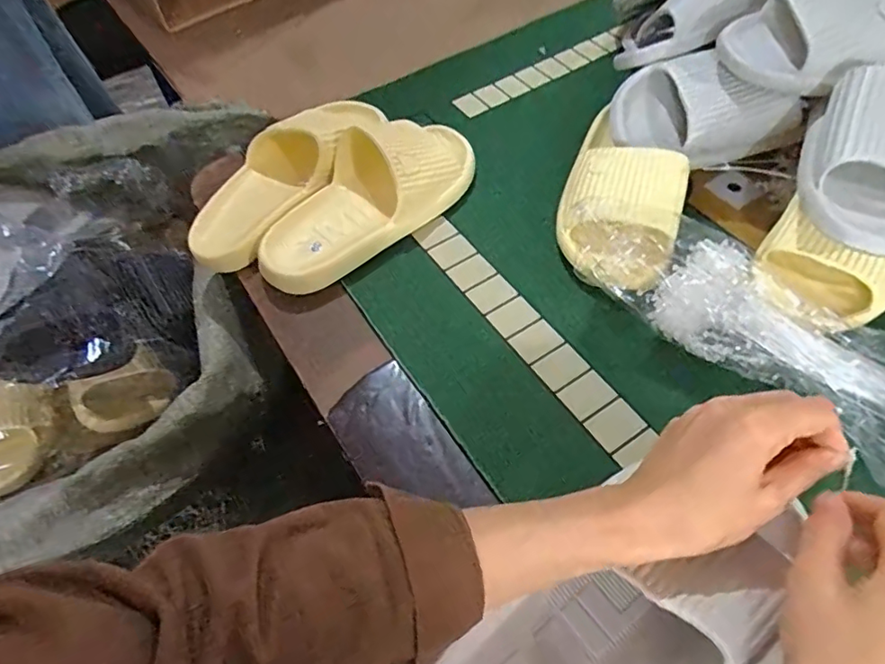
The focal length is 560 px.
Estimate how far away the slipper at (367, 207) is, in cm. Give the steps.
Opposite edges: (260, 274), (469, 141)
True span parallel to the image plane ≈ 23.4 cm
Span in the image = √((469 − 260)² + (274 − 141)²) = 248 px
Depth = focal length × true span / span in the image = 560 × 23.4 / 248 = 52.8 cm
